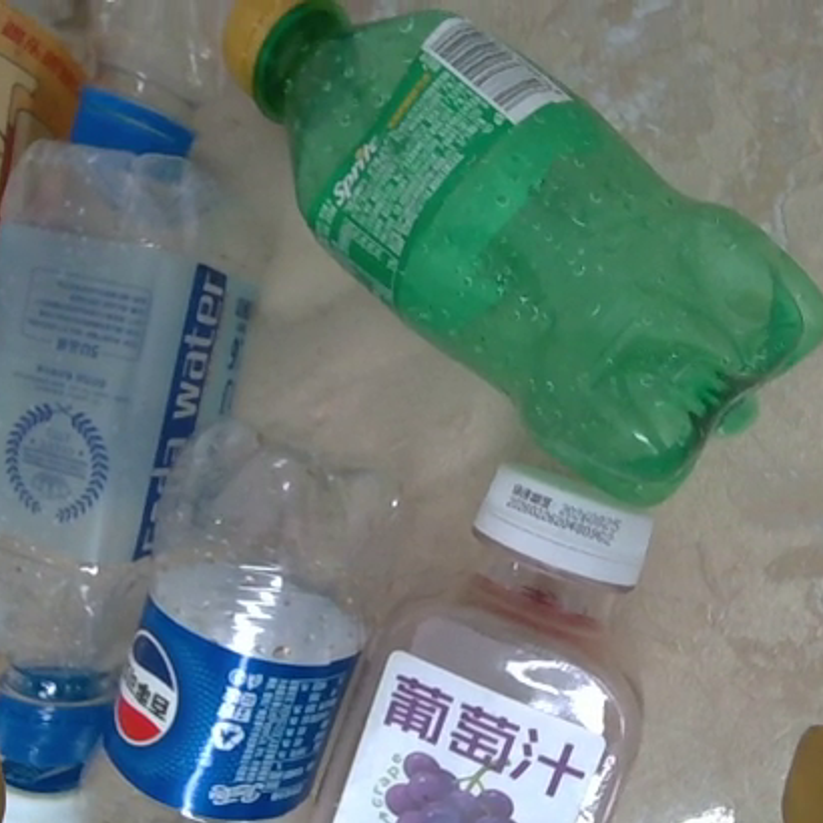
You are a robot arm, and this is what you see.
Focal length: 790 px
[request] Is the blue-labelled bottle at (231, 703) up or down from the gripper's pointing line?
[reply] down
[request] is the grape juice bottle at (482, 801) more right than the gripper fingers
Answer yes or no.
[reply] yes
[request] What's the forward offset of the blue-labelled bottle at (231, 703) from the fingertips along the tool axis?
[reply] about 6.7 cm
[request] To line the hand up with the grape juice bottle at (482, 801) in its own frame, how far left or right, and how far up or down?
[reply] right by 2.1 cm, down by 7.7 cm
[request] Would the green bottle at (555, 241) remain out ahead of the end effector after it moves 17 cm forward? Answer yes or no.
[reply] no
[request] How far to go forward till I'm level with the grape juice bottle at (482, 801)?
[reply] about 6.1 cm
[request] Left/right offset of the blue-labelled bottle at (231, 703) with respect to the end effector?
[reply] left by 3.6 cm
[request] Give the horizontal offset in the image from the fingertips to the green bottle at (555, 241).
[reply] right by 3.1 cm
